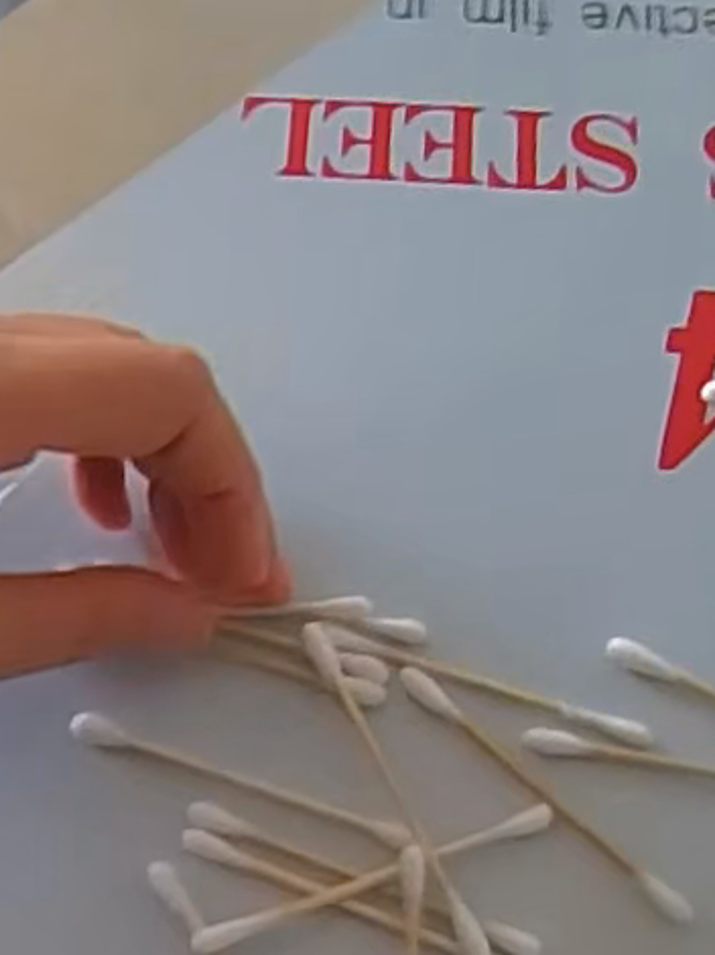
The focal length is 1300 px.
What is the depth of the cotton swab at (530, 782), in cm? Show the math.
Endpoints: (399, 670), (690, 918)
True span ~ 7.5 cm
Span in the image = sqrt((690 - 399)**2 + (918 - 670)**2) = 382 px
Distance from the camera = focal length * true span / span in the image = 1300 * 7.5 / 382 = 25.5 cm
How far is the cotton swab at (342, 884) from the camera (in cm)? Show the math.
Endpoints: (188, 816), (552, 823)
True span ~ 6.9 cm
Span in the image = sqrt((552 - 188)**2 + (823 - 816)**2) = 364 px
Distance from the camera = focal length * true span / span in the image = 1300 * 6.9 / 364 = 24.6 cm
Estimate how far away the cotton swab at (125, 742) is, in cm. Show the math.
Endpoints: (71, 722), (406, 844)
True span ~ 7.0 cm
Span in the image = sqrt((406 - 71)**2 + (844 - 722)**2) = 357 px
Distance from the camera = focal length * true span / span in the image = 1300 * 7.0 / 357 = 25.5 cm
